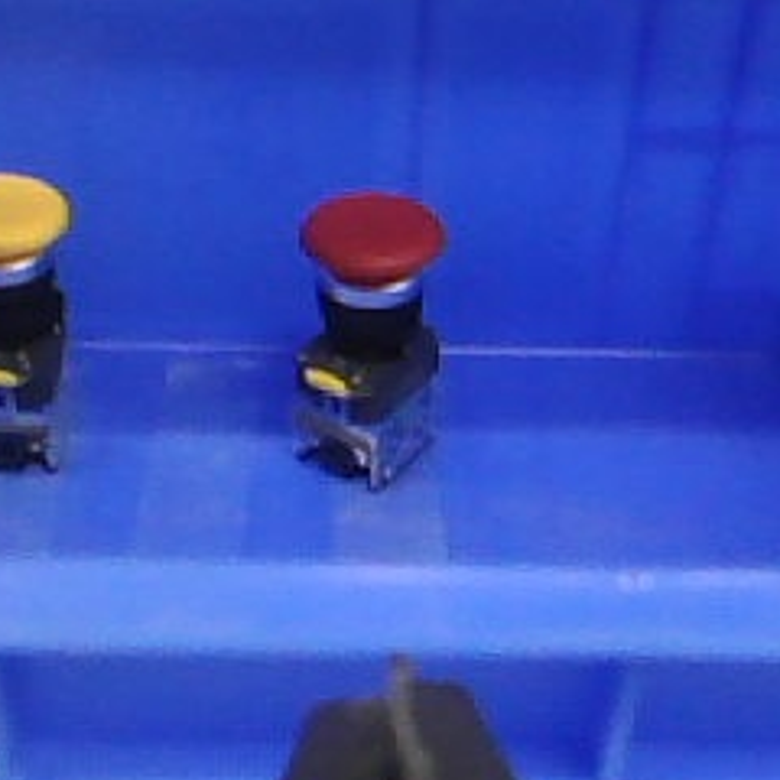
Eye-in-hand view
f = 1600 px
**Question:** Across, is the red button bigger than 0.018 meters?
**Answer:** yes

